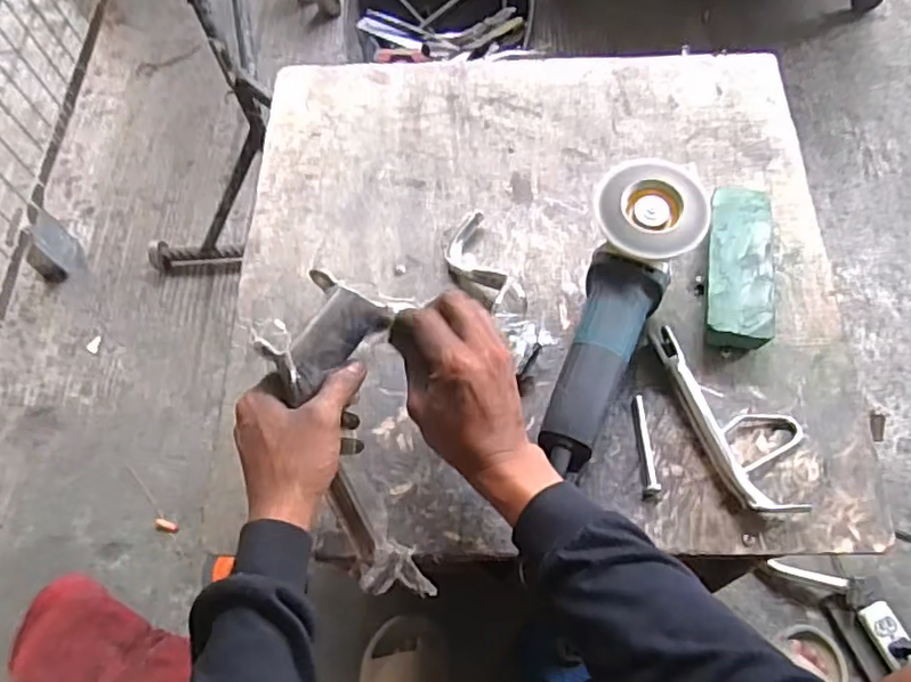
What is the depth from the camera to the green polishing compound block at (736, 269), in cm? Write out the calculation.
Edges: (740, 188), (740, 352)
Physical span across the view ≈ 16.2 cm
Span in the image = 352 − 188 = 164 px
Focal length ≈ 660 px
Distance = focal length × physical span ÷ span in the image = 660 × 16.2 ÷ 164 = 65.2 cm
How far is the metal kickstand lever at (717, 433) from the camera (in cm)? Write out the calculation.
Edges: (665, 323), (770, 519)
Physical span across the view ≈ 20.0 cm
Span in the image = √((770 − 665)² + (519 − 323)²) = 222 px
Distance = focal length × physical span ÷ span in the image = 660 × 20.0 ÷ 222 = 59.5 cm
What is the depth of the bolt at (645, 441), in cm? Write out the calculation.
Edges: (639, 394), (653, 501)
Physical span across the view ≈ 9.6 cm
Span in the image = √((653 − 639)² + (501 − 394)²) = 108 px
Distance = focal length × physical span ÷ span in the image = 660 × 9.6 ÷ 108 = 58.7 cm
